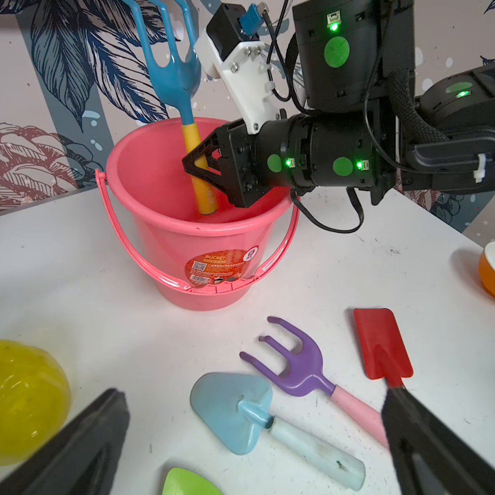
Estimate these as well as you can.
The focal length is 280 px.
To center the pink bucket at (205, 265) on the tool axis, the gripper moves 6 cm left and 7 cm down.
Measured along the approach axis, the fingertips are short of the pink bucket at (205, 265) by 20 cm.
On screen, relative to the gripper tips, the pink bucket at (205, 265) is higher.
